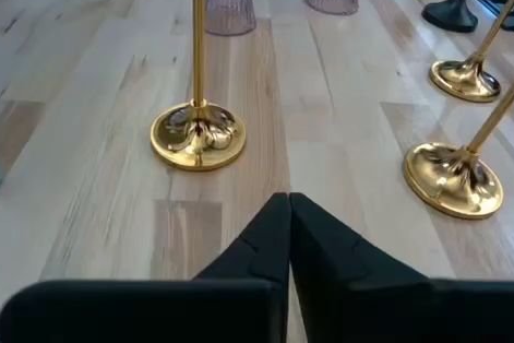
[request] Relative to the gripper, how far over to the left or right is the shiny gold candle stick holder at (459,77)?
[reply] Right: 18.6 cm.
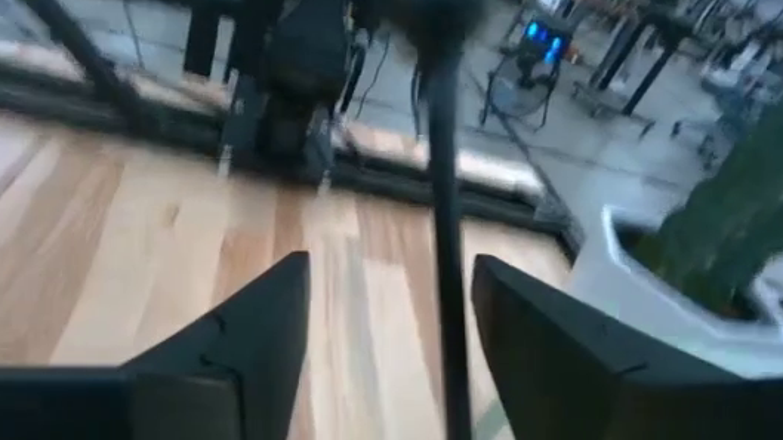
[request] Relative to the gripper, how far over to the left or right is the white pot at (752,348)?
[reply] Right: 22.0 cm.
